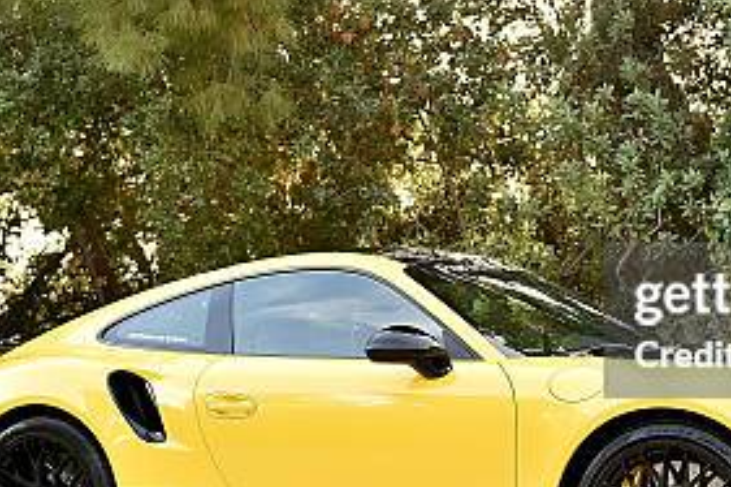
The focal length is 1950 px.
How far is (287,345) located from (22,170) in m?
7.63

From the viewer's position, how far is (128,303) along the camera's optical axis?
7.87m

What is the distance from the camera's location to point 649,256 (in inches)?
496

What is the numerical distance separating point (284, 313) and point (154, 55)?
516 centimetres

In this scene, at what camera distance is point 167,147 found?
1352 cm

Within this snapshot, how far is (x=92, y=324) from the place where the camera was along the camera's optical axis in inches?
309

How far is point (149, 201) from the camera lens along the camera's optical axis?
14.1 metres

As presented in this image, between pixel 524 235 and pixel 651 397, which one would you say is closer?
pixel 651 397

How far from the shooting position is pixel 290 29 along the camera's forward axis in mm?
12852

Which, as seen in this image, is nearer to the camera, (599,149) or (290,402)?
(290,402)

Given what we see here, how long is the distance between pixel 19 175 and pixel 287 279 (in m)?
7.59

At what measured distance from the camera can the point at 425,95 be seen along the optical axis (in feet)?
43.9

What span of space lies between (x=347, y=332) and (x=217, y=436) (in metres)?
0.62

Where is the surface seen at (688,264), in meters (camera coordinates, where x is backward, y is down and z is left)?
(-12.39, 0.13, -2.06)

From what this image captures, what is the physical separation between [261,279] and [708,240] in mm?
5308

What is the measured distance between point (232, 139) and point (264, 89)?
1.90 feet

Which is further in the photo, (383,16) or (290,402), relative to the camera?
(383,16)

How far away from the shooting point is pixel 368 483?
7.07 m

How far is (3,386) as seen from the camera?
307 inches

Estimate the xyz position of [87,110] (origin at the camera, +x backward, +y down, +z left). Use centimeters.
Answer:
(-1393, -95, 198)

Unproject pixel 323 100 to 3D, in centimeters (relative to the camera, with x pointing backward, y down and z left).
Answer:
(-1348, -99, 29)
